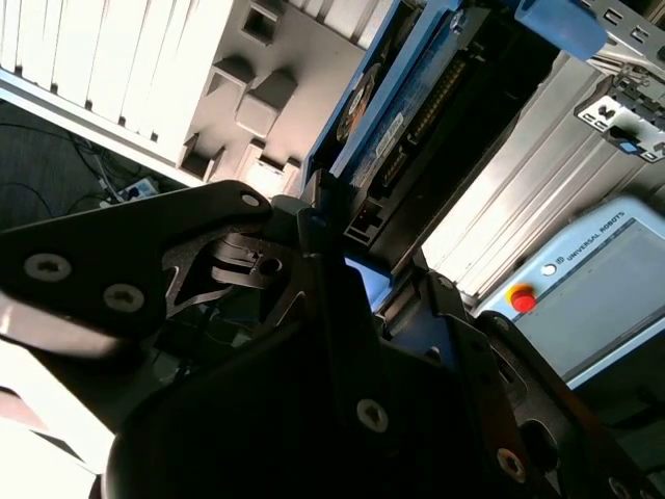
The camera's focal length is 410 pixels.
The camera is separated from the point at (485,347) by 10.0 cm.
Comparing how far the point at (597,230) and the point at (603,386) are from the camera, the nearer is the point at (597,230).
The picture puts the point at (600,78) at a depth of 42.5 cm.
Of the point at (525,348) and the point at (599,169), the more remote from the camera is the point at (599,169).
Going straight from the point at (599,169) to the point at (603,386) covers 168.6 cm.
